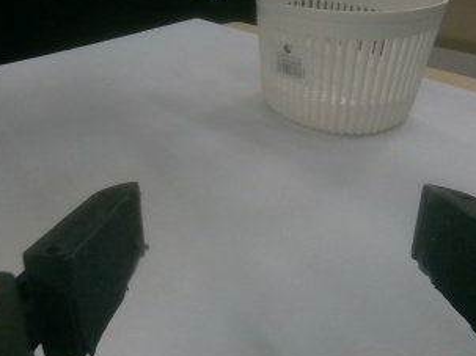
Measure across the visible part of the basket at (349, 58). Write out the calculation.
Real span ≈ 14.0 cm
Opposite edges: (259, 62), (426, 62)
Span in pixels = 426 - 259 = 167 px
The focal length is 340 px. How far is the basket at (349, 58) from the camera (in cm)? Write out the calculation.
Depth = focal length × real span / span in pixels = 340 × 14.0 / 167 = 28.5 cm
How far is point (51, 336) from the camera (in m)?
0.064
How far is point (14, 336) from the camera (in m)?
0.047
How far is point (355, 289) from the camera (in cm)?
18.3
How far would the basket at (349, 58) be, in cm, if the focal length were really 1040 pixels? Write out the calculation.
Depth = focal length × real span / span in pixels = 1040 × 14.0 / 167 = 87.2 cm
